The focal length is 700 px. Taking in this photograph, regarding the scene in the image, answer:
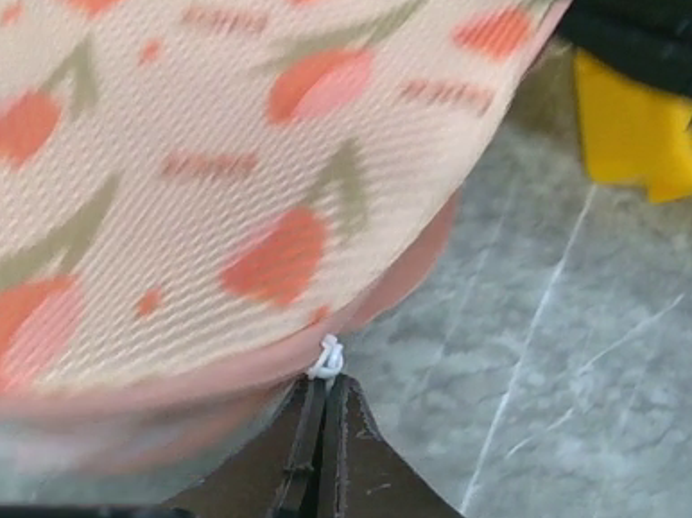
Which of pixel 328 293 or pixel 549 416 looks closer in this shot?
pixel 328 293

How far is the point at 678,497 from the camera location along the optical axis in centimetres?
35.2

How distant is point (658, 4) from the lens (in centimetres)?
17.4

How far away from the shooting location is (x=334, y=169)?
0.177 m

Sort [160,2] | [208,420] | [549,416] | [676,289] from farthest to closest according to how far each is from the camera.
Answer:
[676,289]
[549,416]
[160,2]
[208,420]

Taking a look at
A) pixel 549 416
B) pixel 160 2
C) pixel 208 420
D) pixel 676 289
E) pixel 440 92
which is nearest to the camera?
pixel 208 420

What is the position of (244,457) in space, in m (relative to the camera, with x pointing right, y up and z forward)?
(-0.014, -0.028, 0.096)

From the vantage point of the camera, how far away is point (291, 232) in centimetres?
16.8

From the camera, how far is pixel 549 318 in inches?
12.80

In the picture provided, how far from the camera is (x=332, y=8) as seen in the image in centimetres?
20.1

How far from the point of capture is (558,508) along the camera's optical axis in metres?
0.312

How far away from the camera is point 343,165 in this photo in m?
0.177

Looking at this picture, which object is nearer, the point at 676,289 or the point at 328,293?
the point at 328,293

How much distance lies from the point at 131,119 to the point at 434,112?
3.19 inches

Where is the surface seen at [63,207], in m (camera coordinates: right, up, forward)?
(-0.071, 0.013, 0.179)

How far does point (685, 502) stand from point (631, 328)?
98mm

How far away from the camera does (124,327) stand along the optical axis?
0.158 metres

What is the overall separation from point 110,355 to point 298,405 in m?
0.056

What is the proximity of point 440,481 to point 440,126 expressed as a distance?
165mm

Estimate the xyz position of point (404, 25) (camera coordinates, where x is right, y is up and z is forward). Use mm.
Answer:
(16, 62, 192)

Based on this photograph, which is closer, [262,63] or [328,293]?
[328,293]

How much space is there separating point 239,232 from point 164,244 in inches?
0.73

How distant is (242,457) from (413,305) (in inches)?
7.79
